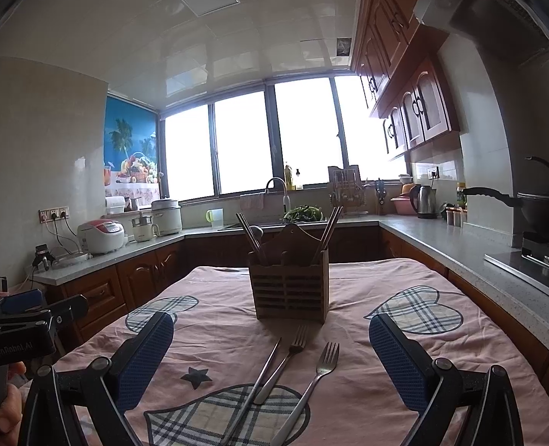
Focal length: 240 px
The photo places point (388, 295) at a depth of 47 centimeters.
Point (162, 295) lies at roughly 59 centimeters from the camera.
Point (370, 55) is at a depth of 132 centimeters.
